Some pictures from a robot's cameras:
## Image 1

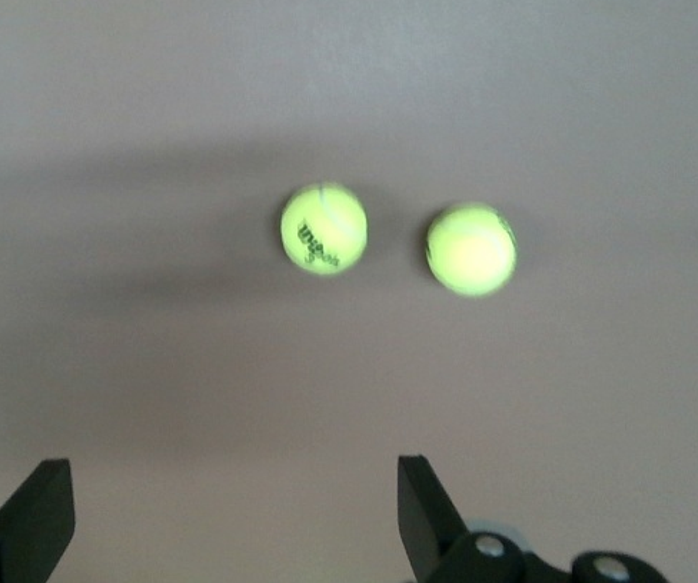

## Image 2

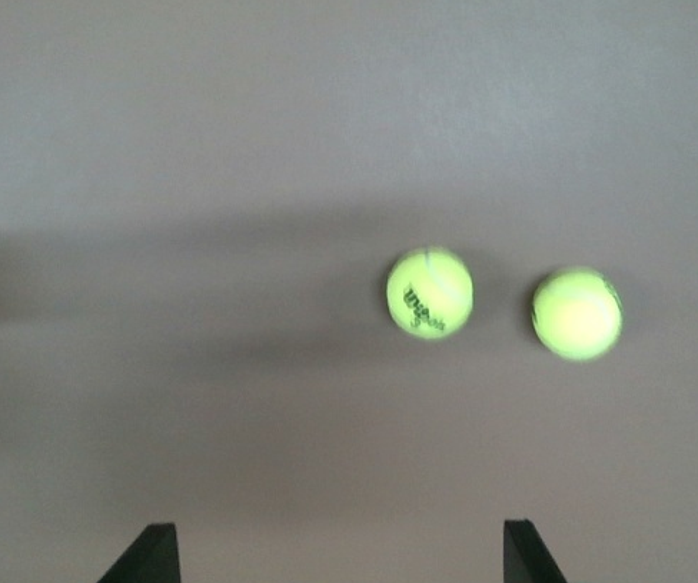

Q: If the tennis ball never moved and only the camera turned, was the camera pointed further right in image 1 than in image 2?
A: yes
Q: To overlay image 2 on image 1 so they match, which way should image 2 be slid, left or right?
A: left
